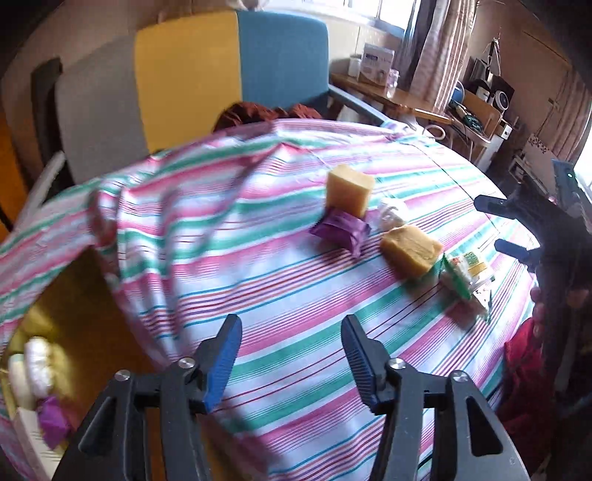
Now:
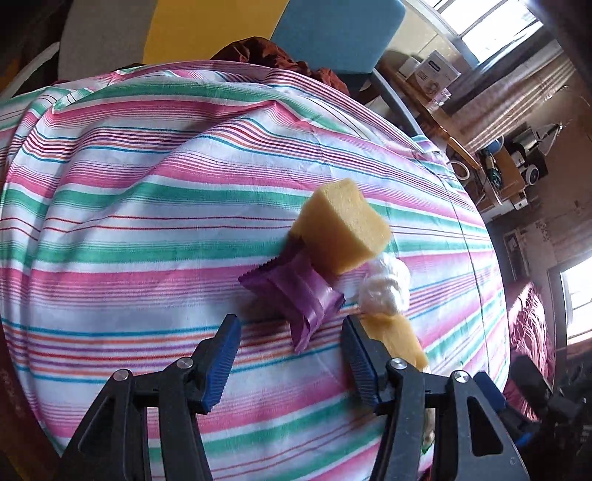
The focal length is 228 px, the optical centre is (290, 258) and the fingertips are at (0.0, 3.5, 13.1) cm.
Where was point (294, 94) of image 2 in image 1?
[289, 134]
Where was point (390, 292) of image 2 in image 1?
[394, 212]
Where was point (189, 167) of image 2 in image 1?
[256, 191]
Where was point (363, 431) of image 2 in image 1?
[426, 308]
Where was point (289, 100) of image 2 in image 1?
[289, 138]
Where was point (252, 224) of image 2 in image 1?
[302, 209]
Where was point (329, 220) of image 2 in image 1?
[340, 185]
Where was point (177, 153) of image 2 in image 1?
[246, 186]
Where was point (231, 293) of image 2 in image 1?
[306, 242]
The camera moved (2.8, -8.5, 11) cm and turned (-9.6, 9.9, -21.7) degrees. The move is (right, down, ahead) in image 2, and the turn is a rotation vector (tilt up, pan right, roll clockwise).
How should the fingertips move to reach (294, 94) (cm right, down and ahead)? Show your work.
Same point in image 1: (289, 134)
Lens distortion: too large to triangulate
Depth: about 19.7 cm
Right of the camera: about 0.4 cm
Down from the camera: about -17.5 cm
From the fingertips = (right, down, depth) - fingertips = (0.4, -17.5, 19.7) - (0.0, 3.5, 13.1) = (0.4, -21.0, 6.6) cm
Between the fingers? no
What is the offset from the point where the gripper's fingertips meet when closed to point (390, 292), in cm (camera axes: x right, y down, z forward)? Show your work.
Same point in image 1: (394, 212)
Lens distortion: small
With the camera's turn undone = (394, 212) rotated by (9.6, -9.9, 21.7) degrees = (369, 210)
Parallax in y = 210 - 292 = -82 px
Pixels from centre = 210 - 258 = -48 px
Depth = (focal length * move down - pixels from centre * move ahead) / parallax = (228 * (-8.5) - (-48) * 11) / (-82) = (-1938 - (-528)) / (-82) = -1410 / (-82) = 17.2 cm
Right of the camera: about 8.1 cm
Down from the camera: about 2.8 cm
From the fingertips = (right, down, depth) - fingertips = (8.1, 2.8, 17.2) - (0.0, 3.5, 13.1) = (8.1, -0.7, 4.1) cm
Between the fingers? no
